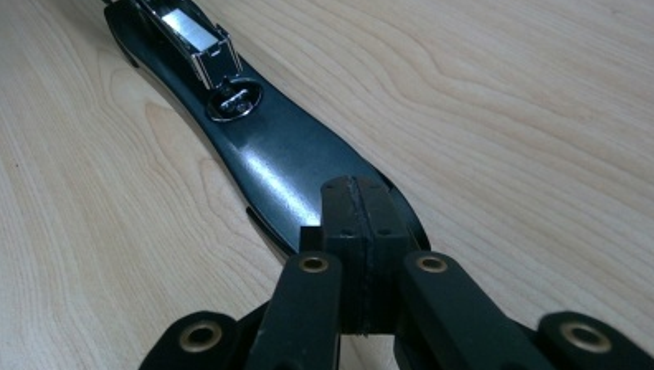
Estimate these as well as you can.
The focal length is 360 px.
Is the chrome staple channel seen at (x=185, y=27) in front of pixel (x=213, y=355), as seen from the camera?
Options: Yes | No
No
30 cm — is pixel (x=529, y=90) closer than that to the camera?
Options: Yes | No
Yes
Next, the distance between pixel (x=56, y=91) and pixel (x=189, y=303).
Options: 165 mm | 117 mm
165 mm
